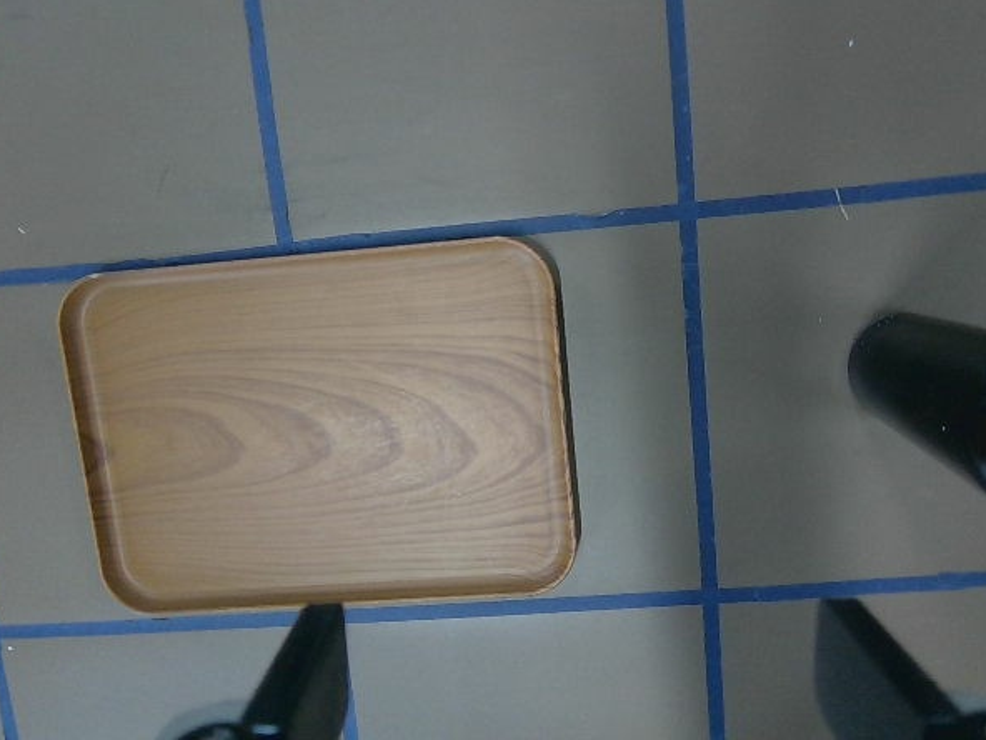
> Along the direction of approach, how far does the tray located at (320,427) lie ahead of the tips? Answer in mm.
In the gripper's forward direction, the gap from the tips to the tray located at (320,427) measures 326mm.
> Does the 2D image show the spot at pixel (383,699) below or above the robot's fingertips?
The spot at pixel (383,699) appears below the robot's fingertips in the 2D image.
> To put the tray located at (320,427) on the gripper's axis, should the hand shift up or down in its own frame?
For pointing at the tray located at (320,427), the required vertical shift in the gripper's own frame is down.
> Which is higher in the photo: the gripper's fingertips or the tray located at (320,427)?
The tray located at (320,427) is higher in the photo.
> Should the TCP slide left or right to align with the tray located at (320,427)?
Relative to the gripper, the tray located at (320,427) is on the left.
